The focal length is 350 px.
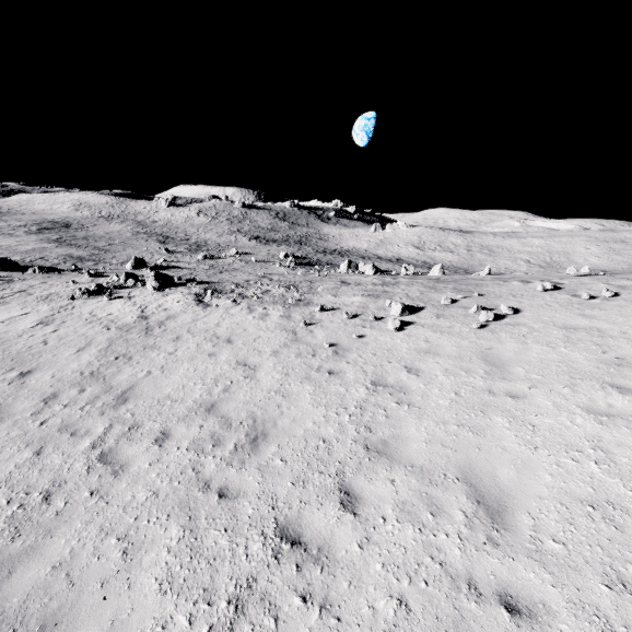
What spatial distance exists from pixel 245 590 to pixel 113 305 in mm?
17413

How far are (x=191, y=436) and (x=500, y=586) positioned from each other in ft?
18.7

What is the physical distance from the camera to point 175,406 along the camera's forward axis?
27.6ft

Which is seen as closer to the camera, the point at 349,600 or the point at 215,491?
the point at 349,600

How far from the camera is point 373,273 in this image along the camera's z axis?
2854cm

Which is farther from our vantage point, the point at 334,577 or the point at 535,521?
the point at 535,521

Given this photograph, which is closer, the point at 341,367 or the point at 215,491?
the point at 215,491

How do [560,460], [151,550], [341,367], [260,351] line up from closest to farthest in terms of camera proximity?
[151,550], [560,460], [341,367], [260,351]

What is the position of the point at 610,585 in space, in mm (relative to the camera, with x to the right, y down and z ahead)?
(3357, 3069, 4001)

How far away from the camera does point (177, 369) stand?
10.3 m

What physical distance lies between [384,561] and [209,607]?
2194 millimetres

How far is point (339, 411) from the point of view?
759cm

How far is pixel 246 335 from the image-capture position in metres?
12.6

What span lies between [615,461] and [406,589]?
13.0ft

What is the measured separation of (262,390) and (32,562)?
16.0 ft

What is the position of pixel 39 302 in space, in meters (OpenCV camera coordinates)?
(-15.60, -0.78, 19.88)

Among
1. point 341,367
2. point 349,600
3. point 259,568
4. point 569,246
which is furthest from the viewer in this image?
point 569,246

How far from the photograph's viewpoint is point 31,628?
4.19m

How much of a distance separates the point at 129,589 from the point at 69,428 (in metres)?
4.67

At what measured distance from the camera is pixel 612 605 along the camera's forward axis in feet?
12.6

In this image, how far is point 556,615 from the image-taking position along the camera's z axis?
3809mm

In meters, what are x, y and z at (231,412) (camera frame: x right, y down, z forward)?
(-1.91, 2.19, 7.96)

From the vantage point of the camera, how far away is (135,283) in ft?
80.6
